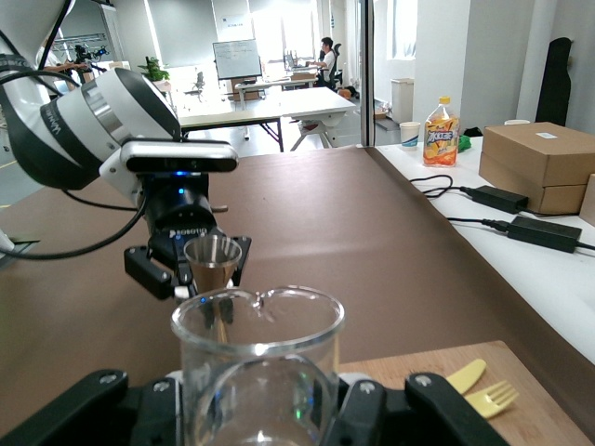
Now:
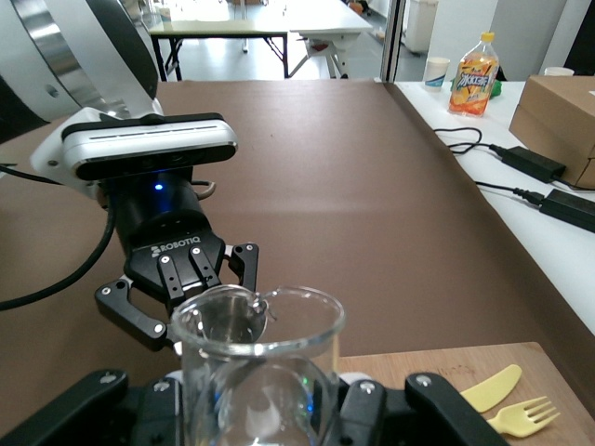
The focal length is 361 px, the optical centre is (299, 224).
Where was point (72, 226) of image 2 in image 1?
[85, 284]
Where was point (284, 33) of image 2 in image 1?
[278, 118]
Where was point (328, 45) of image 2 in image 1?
[318, 124]
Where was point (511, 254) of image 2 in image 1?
[481, 273]
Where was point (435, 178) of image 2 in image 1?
[411, 219]
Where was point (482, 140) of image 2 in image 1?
[453, 184]
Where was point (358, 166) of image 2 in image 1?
[341, 216]
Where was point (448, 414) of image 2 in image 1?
on the gripper
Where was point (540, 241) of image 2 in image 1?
[508, 261]
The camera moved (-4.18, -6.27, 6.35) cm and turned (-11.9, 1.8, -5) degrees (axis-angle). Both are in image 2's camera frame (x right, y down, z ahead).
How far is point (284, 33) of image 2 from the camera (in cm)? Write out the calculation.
In image 1: (278, 118)
Lens distortion: small
Without the rotation = (278, 118) rotated by (11.9, -1.8, 5) degrees = (278, 28)
Disparity in x = 278 - 284 = -6 px, too small to triangulate
Depth by eye ~ 205.8 cm
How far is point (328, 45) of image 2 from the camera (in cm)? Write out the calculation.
In image 1: (318, 124)
Lens distortion: small
Without the rotation = (318, 124) rotated by (11.9, -1.8, 5) degrees = (321, 39)
Disparity in x = 321 - 328 = -7 px, too small to triangulate
Depth by eye ~ 219.8 cm
